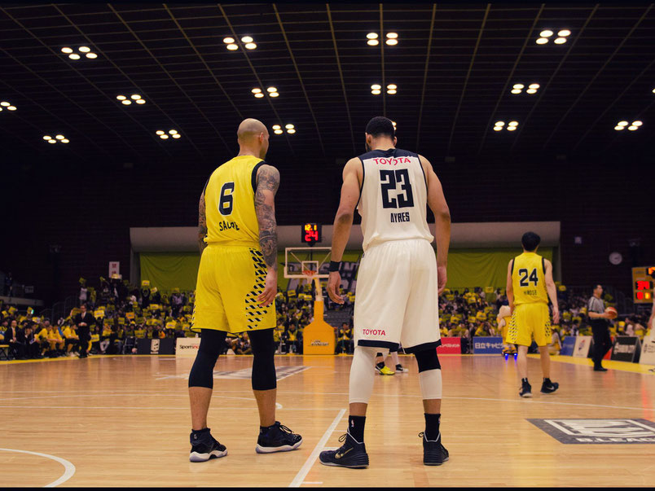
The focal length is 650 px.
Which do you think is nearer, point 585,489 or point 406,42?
point 585,489

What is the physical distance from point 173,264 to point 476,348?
14.7 m

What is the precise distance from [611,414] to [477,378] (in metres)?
5.37

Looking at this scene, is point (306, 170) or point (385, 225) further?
point (306, 170)

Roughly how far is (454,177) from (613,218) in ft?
23.3

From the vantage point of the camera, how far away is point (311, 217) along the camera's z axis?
2993 cm

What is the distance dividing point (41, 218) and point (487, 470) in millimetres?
30983

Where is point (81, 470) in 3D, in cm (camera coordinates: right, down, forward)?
(-131, 120, 345)

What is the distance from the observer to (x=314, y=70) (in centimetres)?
1942

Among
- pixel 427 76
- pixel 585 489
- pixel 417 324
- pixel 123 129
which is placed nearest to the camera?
pixel 585 489

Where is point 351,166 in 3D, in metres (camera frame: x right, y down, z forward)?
(0.15, -0.49, 3.99)

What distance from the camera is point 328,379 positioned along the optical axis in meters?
10.8

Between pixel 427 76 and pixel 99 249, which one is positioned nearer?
pixel 427 76

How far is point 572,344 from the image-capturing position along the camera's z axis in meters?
21.2

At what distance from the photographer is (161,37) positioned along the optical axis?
1720cm

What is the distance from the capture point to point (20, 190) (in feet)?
101

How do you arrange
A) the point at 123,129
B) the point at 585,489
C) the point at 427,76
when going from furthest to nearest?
the point at 123,129
the point at 427,76
the point at 585,489

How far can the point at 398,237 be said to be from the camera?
3.94 meters

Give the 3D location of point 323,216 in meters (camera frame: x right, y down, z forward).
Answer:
(-0.20, -1.35, 29.89)

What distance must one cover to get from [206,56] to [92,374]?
999cm

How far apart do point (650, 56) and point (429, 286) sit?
18095 mm

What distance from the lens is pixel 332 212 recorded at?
29.8 m

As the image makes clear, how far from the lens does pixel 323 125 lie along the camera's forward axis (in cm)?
2495
